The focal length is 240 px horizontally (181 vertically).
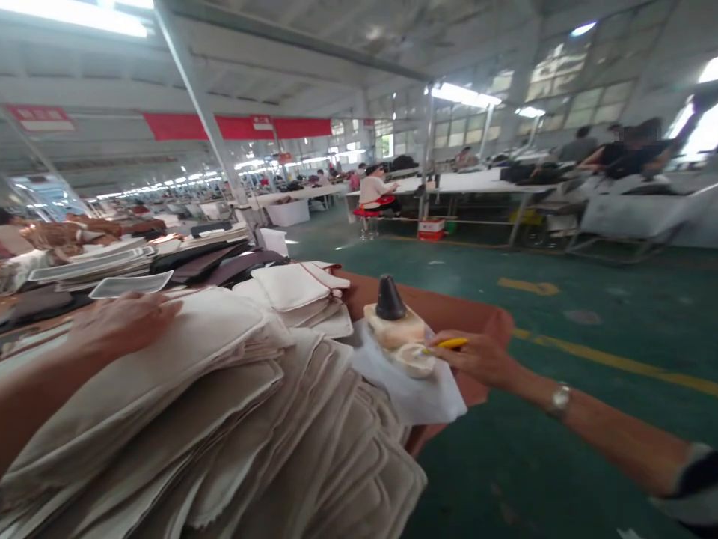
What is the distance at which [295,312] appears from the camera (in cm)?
61.2

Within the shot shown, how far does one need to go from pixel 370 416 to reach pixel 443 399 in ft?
0.53

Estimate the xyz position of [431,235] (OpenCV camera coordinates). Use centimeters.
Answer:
(97.1, -62.0, 349.4)

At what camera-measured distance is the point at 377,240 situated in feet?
13.00

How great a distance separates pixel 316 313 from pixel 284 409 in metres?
0.34

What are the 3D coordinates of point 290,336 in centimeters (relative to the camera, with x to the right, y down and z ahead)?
(-12.2, 15.6, 39.6)

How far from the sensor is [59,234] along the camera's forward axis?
1169 mm

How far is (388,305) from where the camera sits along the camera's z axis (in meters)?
0.52

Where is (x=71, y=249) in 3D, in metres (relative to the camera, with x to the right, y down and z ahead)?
(-1.783, -0.171, 1.189)

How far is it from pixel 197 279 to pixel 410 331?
3.121 ft

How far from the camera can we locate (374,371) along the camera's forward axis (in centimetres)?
50.7

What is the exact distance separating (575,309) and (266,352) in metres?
2.20

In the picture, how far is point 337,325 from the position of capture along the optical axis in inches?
23.96

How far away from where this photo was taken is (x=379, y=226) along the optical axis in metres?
4.14

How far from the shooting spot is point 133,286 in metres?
0.97

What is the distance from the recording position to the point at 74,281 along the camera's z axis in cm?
97.4
